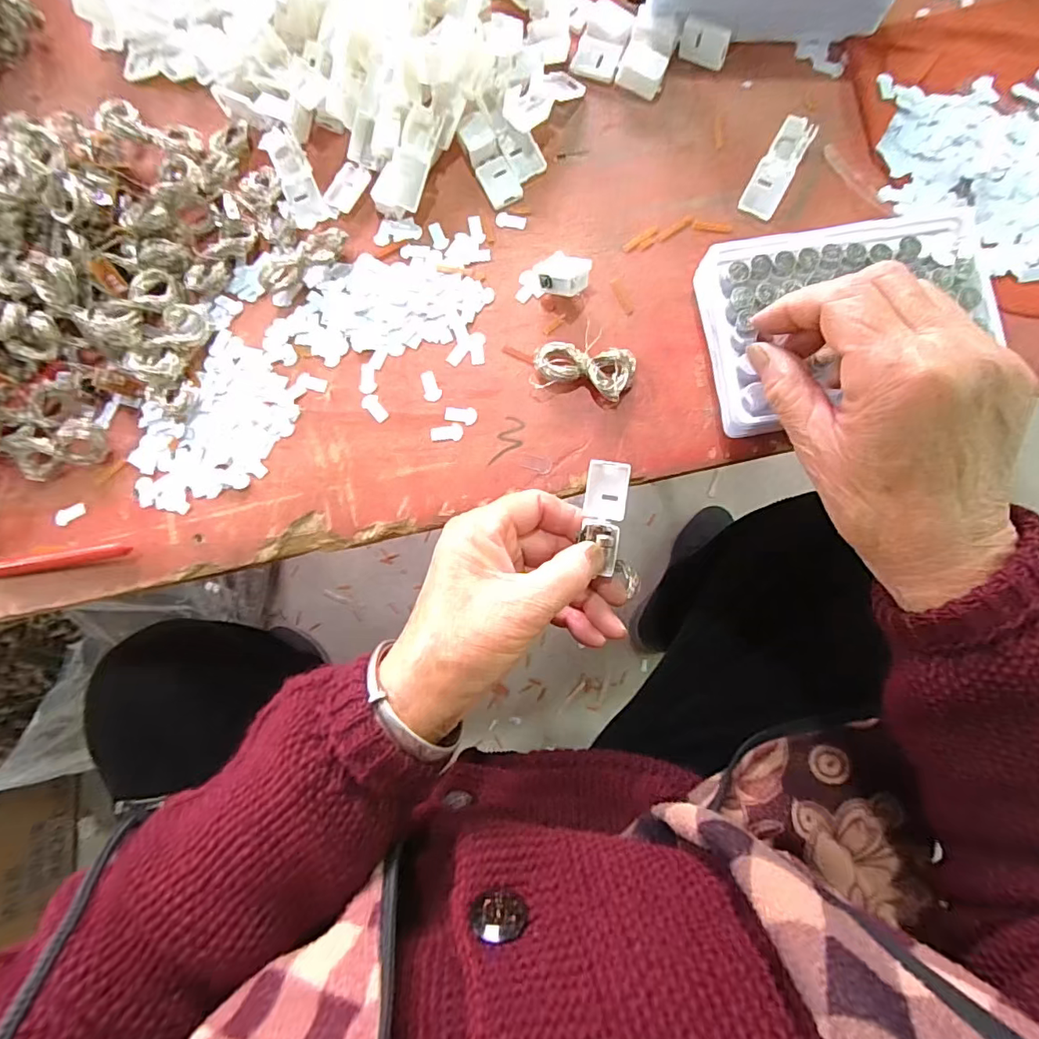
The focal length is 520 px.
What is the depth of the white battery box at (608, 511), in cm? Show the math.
Opposite edges: (619, 462), (602, 576)
Physical span ≈ 5.6 cm
Span in the image = √((619 − 602)² + (576 − 462)²) = 115 px
Depth = focal length × physical span / span in the image = 520 × 5.6 / 115 = 25.3 cm
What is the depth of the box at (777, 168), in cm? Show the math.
Opposite edges: (804, 116), (751, 216)
Physical span ≈ 6.3 cm
Span in the image = √((804 − 751)² + (216 − 116)²) = 113 px
Depth = focal length × physical span / span in the image = 520 × 6.3 / 113 = 29.0 cm
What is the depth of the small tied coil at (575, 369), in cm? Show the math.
Opposite edges: (533, 364), (635, 376)
Physical span ≈ 5.6 cm
Span in the image = √((635 − 533)² + (376 − 364)²) = 103 px
Depth = focal length × physical span / span in the image = 520 × 5.6 / 103 = 28.3 cm
